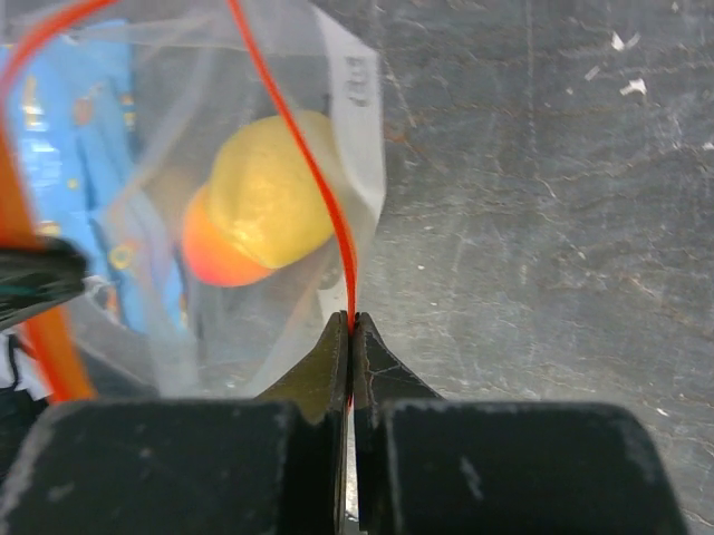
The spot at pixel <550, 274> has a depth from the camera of 0.258 m.
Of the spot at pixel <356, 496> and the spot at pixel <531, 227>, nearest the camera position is the spot at pixel <356, 496>.
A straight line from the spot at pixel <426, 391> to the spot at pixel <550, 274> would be 0.204 m long.
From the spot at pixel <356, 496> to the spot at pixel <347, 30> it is 0.296 m.
